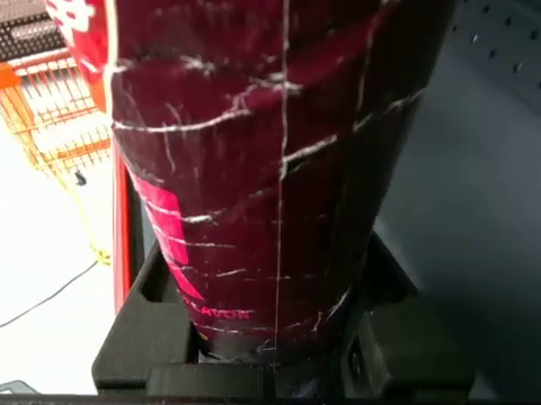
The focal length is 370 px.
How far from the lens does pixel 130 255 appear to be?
0.717 ft

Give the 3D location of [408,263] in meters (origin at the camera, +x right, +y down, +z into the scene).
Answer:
(0.085, 0.038, 0.235)

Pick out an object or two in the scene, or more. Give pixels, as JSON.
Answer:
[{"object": "orange cart", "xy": [46, 101]}]

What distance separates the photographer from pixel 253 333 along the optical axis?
0.08m

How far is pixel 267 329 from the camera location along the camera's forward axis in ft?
0.25

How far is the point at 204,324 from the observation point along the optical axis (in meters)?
0.08

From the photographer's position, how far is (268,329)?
3.03 inches

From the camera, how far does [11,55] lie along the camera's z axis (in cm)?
62.4

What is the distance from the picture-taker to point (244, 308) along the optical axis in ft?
0.23

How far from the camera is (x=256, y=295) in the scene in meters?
0.07
